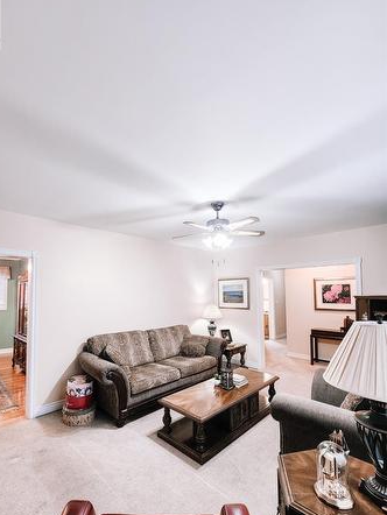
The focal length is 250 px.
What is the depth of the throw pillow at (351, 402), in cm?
178.0
